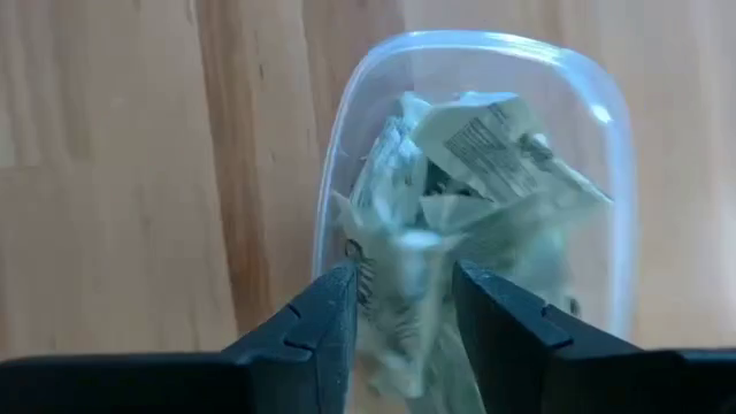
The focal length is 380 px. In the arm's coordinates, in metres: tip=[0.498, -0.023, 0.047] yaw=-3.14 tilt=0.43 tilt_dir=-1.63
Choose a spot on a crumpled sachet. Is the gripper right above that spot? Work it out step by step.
Crumpled sachet: at (405, 301)
Where the gripper would land: (406, 269)
Offset right in the image ≈ 0.000 m
Offset up in the image ≈ -0.010 m
Image right, in the arm's axes = (cos(yaw), sin(yaw)) = (cos(-3.14), sin(-3.14)) = (-1.000, -0.002)
Image up, in the arm's axes = (-sin(yaw), cos(yaw)) = (0.002, -1.000)
Move = offset right × image right + offset up × image up = 0.000 × (-1.000, -0.002) + (-0.010) × (0.002, -1.000) = (0.000, 0.010) m
New position = tip + move = (0.498, -0.023) + (0.000, 0.010) = (0.498, -0.013) m
Distance to move = √(0.000² + 0.010²) = 0.010 m
Lined up (within 0.02 m)? 0.010 < 0.02, so yes
